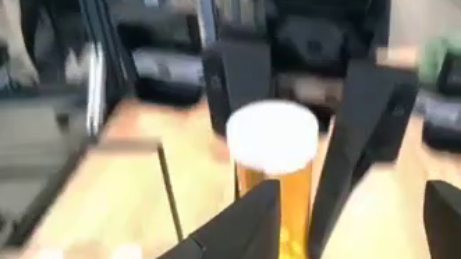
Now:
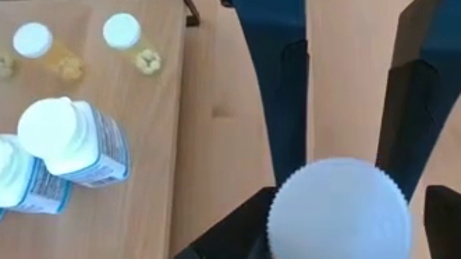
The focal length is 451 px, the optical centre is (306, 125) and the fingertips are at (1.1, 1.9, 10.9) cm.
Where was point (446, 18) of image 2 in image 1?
[349, 106]
